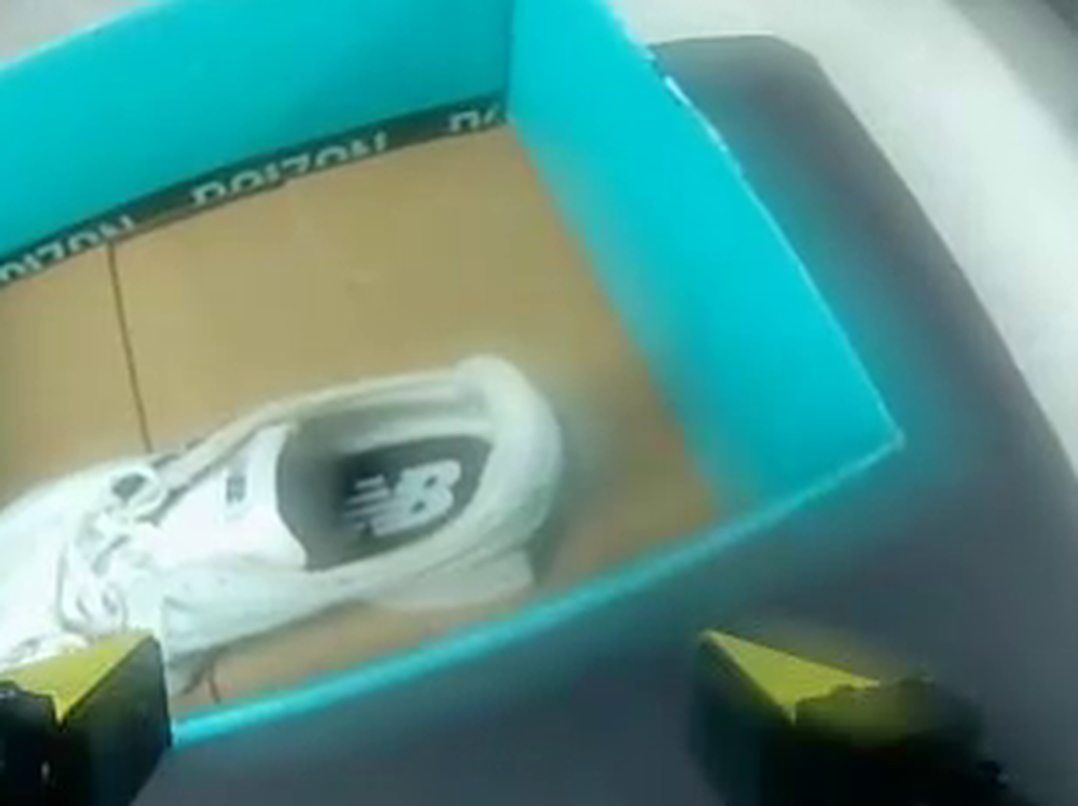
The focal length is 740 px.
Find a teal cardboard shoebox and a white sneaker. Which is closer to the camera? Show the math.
Teal cardboard shoebox: at (706, 284), depth ≈ 28.2 cm
White sneaker: at (270, 511), depth ≈ 22.6 cm
Compare the depths: 22.6 < 28.2
Answer: white sneaker
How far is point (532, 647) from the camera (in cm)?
32.2
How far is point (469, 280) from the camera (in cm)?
39.0
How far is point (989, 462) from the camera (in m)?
0.35
